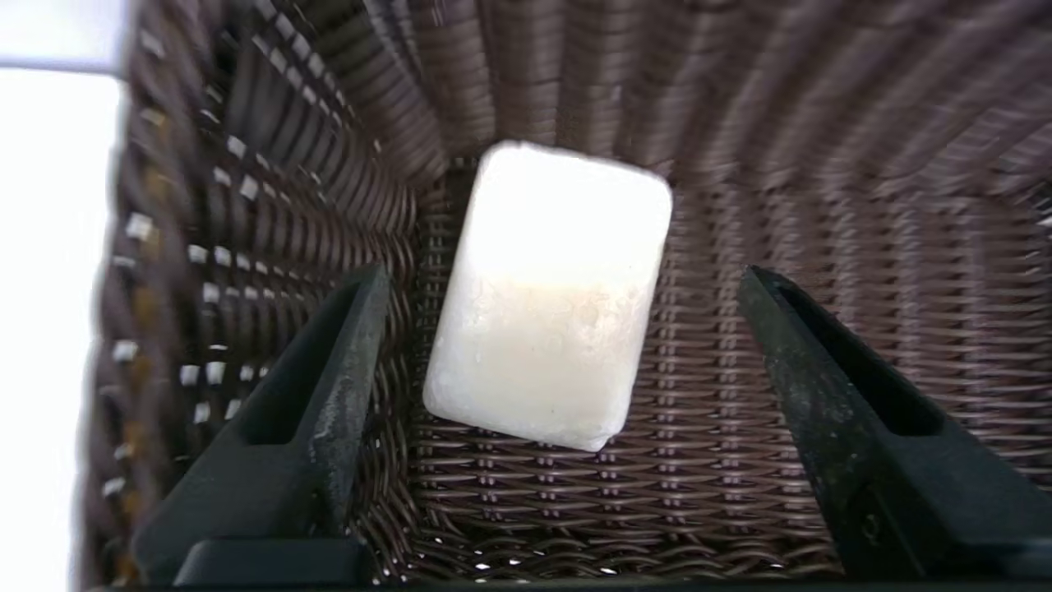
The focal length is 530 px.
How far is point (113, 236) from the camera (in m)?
0.094
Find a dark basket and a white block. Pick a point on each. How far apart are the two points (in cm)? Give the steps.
Dark basket: pixel (822, 164), depth ≈ 18.1 cm
White block: pixel (546, 296), depth ≈ 15.5 cm
Gap across the image ≈ 10.6 cm
Depth gap = 18.1 - 15.5 = 2.6 cm
Distance = √(gap across the image² + depth gap²) = √(10.6² + 2.6²) = 10.9 cm
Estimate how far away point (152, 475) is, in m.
0.093
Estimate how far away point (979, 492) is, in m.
0.068
